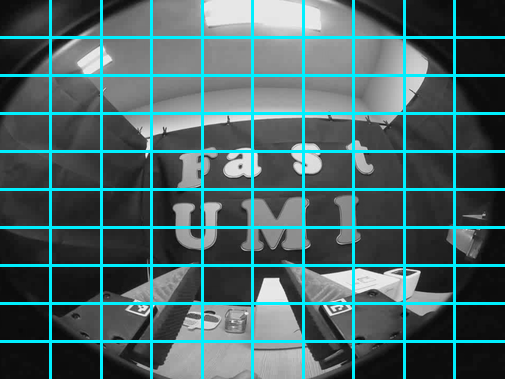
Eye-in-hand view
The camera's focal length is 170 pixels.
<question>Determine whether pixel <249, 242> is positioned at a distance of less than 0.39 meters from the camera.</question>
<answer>no</answer>
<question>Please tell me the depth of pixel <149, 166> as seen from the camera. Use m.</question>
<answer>~1.079 meters</answer>
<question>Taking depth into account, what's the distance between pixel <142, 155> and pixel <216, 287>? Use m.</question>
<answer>~1.173 meters</answer>
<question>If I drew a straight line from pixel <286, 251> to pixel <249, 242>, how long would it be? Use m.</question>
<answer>~0.200 meters</answer>
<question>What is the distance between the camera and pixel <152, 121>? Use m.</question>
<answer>~2.035 meters</answer>
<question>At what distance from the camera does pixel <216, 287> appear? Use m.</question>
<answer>~0.776 meters</answer>
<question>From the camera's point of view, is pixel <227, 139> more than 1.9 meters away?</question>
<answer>no</answer>
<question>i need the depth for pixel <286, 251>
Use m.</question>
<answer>~0.792 meters</answer>
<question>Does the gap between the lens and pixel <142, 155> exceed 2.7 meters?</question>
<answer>no</answer>
